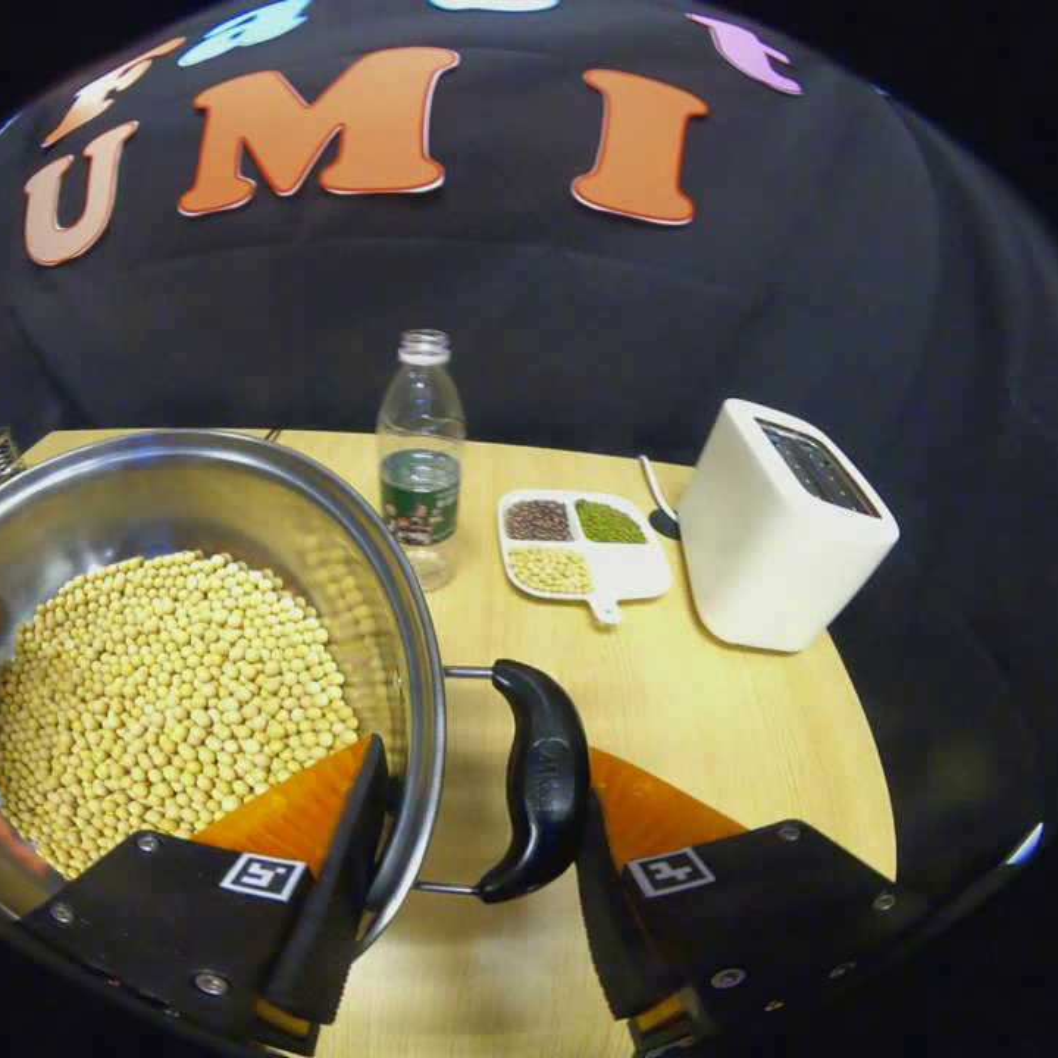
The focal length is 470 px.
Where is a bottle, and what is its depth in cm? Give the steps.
Position in the image: (420, 413)
Edges: (379, 460), (460, 460)
Span in the image = 460 - 379 = 81 px
Actual span ≈ 5.2 cm
Depth = focal length · actual span / span in the image = 470 · 5.2 / 81 = 30.2 cm
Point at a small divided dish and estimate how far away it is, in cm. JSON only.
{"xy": [629, 570], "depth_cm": 38.7}
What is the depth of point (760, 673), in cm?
31.4
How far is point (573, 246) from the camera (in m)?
0.46
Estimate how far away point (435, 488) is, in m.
0.30
